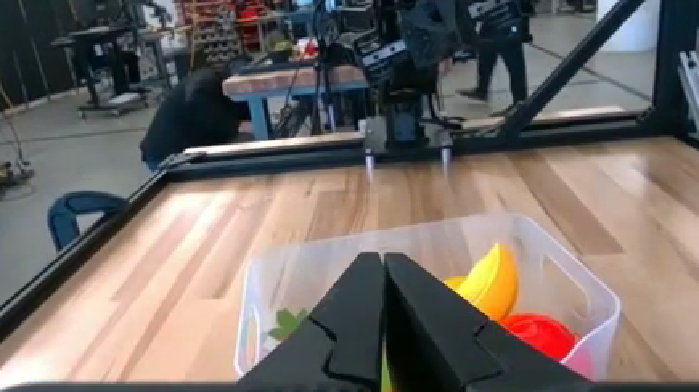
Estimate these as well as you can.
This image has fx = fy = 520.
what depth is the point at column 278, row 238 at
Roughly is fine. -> The point at column 278, row 238 sits about 0.57 metres away.
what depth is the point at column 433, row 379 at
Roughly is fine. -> The point at column 433, row 379 sits about 0.07 metres away.
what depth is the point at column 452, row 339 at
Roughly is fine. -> The point at column 452, row 339 sits about 0.07 metres away.
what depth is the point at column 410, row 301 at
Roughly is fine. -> The point at column 410, row 301 sits about 0.08 metres away.
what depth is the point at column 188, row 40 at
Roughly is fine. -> The point at column 188, row 40 sits about 5.01 metres away.
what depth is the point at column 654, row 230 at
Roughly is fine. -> The point at column 654, row 230 sits about 0.48 metres away.
